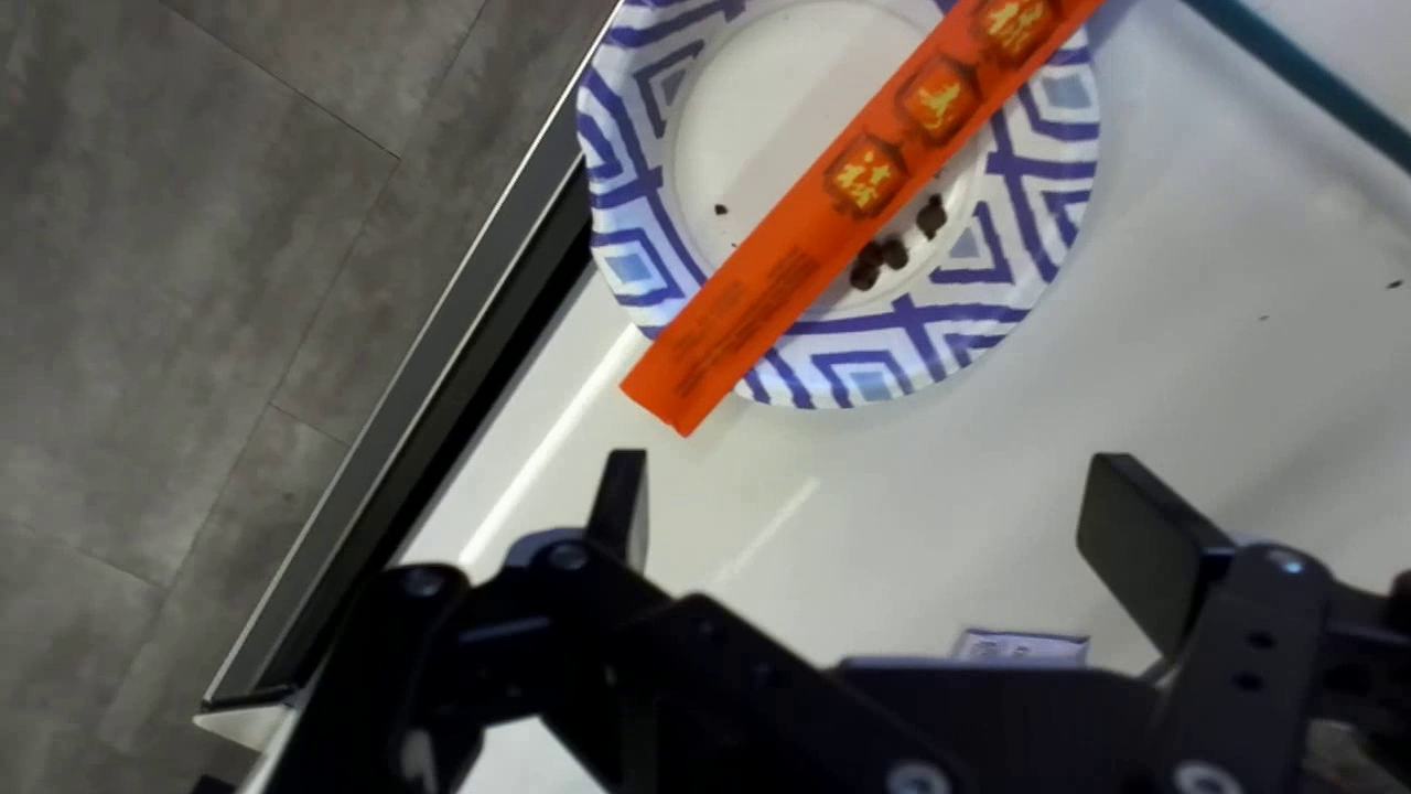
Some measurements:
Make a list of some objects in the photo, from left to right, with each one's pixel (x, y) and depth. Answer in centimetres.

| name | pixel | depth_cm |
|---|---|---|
| blue patterned paper plate | [696, 117] | 25.8 |
| dark brown crumb | [932, 217] | 27.3 |
| orange chopstick wrapper | [981, 53] | 21.5 |

